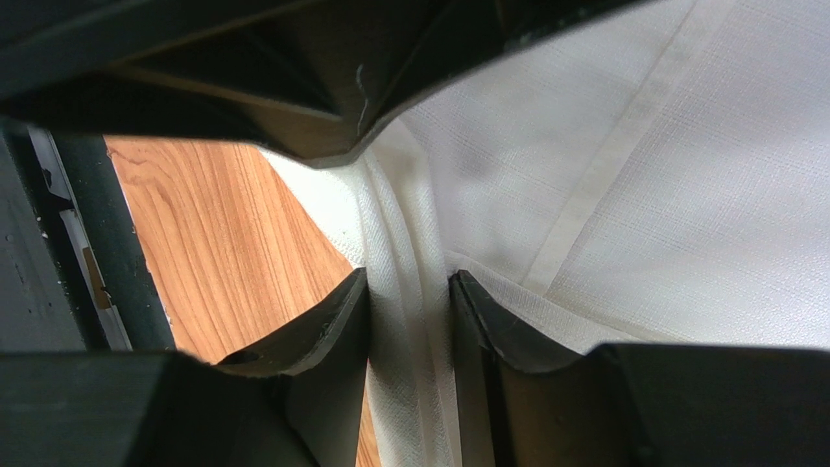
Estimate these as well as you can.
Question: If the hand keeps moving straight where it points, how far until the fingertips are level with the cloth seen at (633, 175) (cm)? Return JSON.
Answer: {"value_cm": 2.4}

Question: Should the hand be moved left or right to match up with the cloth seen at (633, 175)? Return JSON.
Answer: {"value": "right"}

